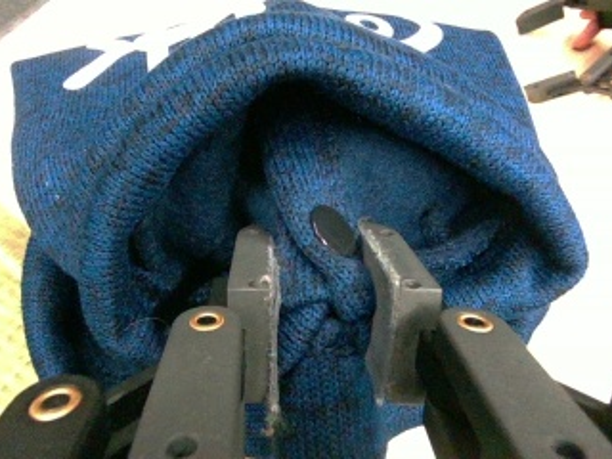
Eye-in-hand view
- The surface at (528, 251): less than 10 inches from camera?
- yes
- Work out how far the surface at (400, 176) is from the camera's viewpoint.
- roughly 4.5 inches
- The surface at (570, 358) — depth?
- roughly 12.8 inches
